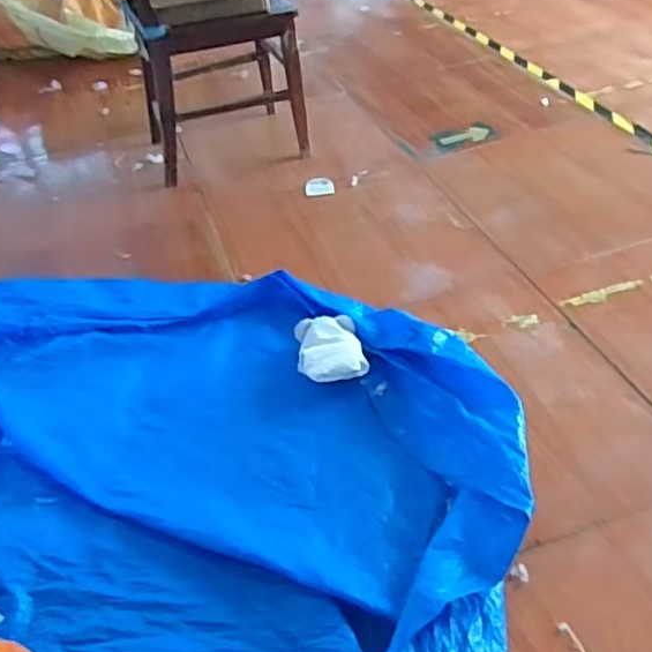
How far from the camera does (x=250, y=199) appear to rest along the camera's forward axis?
5.945 ft

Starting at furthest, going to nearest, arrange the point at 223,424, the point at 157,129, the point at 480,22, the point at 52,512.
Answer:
the point at 480,22 → the point at 157,129 → the point at 223,424 → the point at 52,512

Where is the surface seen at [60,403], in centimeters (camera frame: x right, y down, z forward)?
(-49.2, 14.4, 127.5)

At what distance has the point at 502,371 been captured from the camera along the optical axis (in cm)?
126.9

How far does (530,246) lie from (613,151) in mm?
451

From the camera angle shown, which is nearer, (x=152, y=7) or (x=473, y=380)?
(x=473, y=380)

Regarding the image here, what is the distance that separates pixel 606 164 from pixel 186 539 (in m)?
1.378

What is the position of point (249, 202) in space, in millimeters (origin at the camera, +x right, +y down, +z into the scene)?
(-198, -320, 1798)

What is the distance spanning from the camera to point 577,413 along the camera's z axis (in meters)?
1.173

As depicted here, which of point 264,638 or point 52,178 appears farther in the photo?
point 52,178

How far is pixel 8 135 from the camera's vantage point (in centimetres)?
240.7

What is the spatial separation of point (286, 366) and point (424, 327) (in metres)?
0.270

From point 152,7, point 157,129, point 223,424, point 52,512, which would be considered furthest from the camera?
point 157,129

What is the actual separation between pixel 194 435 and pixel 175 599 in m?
0.307

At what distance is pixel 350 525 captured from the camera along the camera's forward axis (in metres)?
1.049

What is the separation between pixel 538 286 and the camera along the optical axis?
147.0 cm

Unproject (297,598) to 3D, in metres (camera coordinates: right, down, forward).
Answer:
(-0.040, 0.380, 0.947)

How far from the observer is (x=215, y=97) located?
8.139 feet

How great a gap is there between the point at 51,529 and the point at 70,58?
2082mm

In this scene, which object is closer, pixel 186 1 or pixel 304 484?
pixel 304 484

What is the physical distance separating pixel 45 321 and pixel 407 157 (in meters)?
1.055

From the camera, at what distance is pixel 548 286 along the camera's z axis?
57.57 inches

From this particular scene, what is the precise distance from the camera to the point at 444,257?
156.9 centimetres
